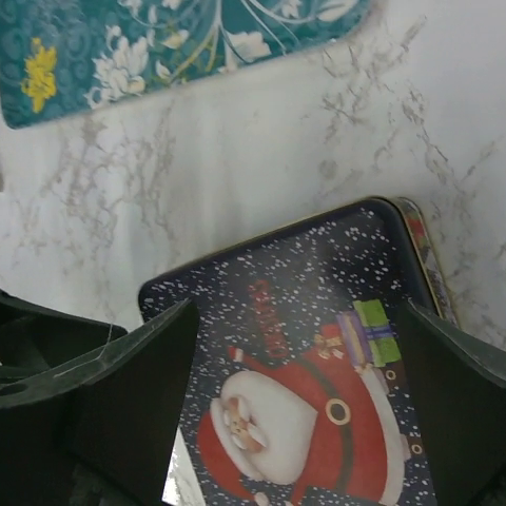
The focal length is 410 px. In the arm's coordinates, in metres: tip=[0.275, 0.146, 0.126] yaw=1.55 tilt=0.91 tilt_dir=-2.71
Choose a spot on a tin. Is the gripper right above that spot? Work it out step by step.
Tin: pixel (298, 415)
Spot straight below the gripper: (346, 291)
Offset right in the image ~ -0.028 m
Offset up in the image ~ -0.067 m
Image right, in the arm's axes = (cos(yaw), sin(yaw)) = (cos(1.55), sin(1.55)) = (0.021, 1.000)
Image up, in the arm's axes = (-sin(yaw), cos(yaw)) = (-1.000, 0.021)
Move = offset right * image right + offset up * image up = -0.028 * (0.021, 1.000) + (-0.067) * (-1.000, 0.021) = (0.066, -0.029) m
Target = tip + move = (0.275, 0.146) + (0.066, -0.029) = (0.341, 0.117) m
Distance to move = sqrt(0.066**2 + (-0.029)**2) = 0.072 m
Lined up (within 0.02 m)? 0.072 >= 0.02, so no
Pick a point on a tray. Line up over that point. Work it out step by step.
Tray: pixel (72, 57)
Spot straight below the gripper: (346, 291)
Offset right in the image ~ -0.281 m
Offset up in the image ~ 0.178 m
Image right, in the arm's axes = (cos(yaw), sin(yaw)) = (cos(1.55), sin(1.55)) = (0.021, 1.000)
Image up, in the arm's axes = (-sin(yaw), cos(yaw)) = (-1.000, 0.021)
Move = offset right * image right + offset up * image up = -0.281 * (0.021, 1.000) + 0.178 * (-1.000, 0.021) = (-0.184, -0.277) m
Target = tip + move = (0.275, 0.146) + (-0.184, -0.277) = (0.091, -0.131) m
Distance to move = sqrt((-0.184)**2 + (-0.277)**2) = 0.333 m
Lined up before the move (within 0.02 m)? 0.333 >= 0.02, so no
